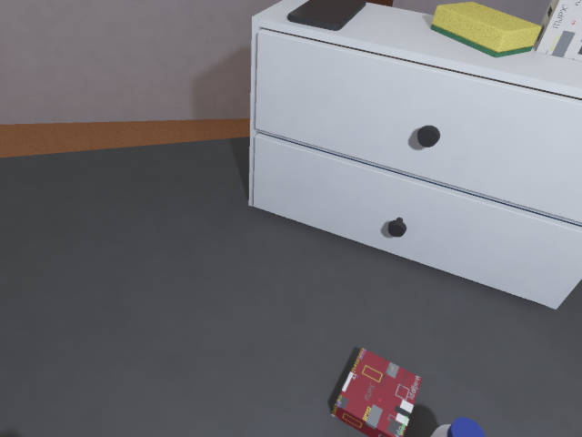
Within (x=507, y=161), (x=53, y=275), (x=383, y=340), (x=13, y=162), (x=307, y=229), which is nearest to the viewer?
(x=507, y=161)

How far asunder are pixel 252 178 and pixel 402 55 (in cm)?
32.2

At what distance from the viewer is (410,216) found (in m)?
0.621

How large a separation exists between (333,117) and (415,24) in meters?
0.177

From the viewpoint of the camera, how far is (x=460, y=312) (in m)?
0.614

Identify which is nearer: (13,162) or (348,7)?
(348,7)

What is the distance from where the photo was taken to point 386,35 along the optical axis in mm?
535

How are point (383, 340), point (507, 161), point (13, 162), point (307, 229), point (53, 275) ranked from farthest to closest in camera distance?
point (13, 162) > point (307, 229) > point (53, 275) > point (383, 340) > point (507, 161)

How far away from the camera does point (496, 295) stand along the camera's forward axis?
0.645m

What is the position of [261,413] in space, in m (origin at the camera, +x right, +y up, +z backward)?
(-0.034, -0.226, -0.481)

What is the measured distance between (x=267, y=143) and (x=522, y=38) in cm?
36.2

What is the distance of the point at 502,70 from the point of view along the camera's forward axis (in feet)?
1.550

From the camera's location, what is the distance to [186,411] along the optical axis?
0.476 m

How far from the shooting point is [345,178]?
627mm

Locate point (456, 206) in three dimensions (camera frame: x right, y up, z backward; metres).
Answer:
(0.232, 0.017, -0.581)

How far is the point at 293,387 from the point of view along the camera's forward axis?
1.666 ft

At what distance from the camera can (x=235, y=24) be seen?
2.095m

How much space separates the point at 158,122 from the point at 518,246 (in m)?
2.137

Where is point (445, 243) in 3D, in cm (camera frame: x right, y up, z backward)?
(23.3, -3.8, -62.6)

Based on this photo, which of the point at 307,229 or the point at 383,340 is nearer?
the point at 383,340

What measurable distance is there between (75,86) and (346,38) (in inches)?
81.18

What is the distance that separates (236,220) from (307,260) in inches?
5.87

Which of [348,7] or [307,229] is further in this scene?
[307,229]
